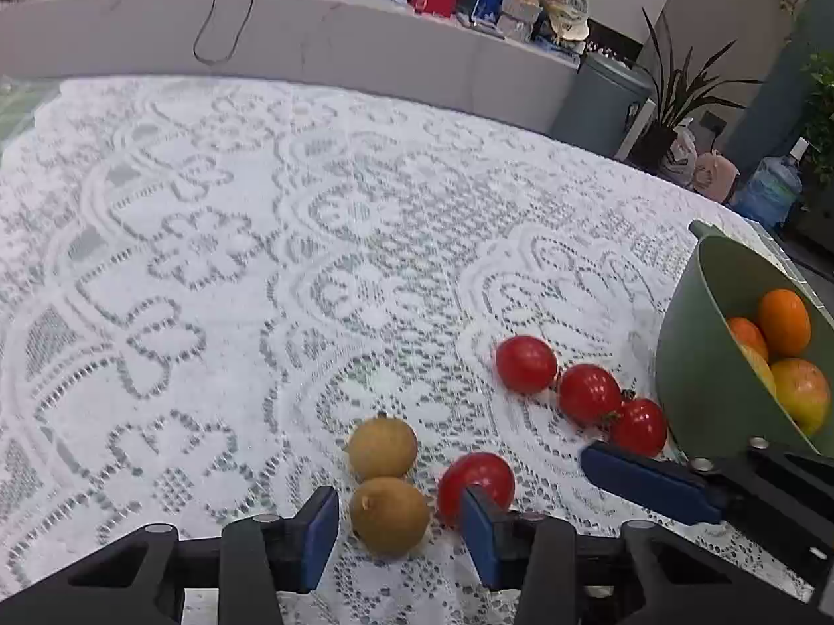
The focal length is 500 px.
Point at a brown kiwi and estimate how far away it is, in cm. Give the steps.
Position in the image: (387, 509)
Edge pixels: (360, 538), (418, 491)
Apparent size = √((418 − 360)² + (538 − 491)²) = 75 px
Actual size ≈ 2.5 cm
Distance from the camera = focal length × actual size ÷ apparent size = 500 × 2.5 ÷ 75 = 16.7 cm
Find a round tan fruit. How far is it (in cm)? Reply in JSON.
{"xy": [803, 393], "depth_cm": 24.6}
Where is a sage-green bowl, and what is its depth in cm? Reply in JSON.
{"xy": [715, 401], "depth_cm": 20.5}
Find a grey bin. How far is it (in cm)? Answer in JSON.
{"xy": [594, 120], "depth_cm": 140.8}
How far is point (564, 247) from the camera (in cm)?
34.5
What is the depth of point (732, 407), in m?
0.20
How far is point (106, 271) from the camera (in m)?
0.22
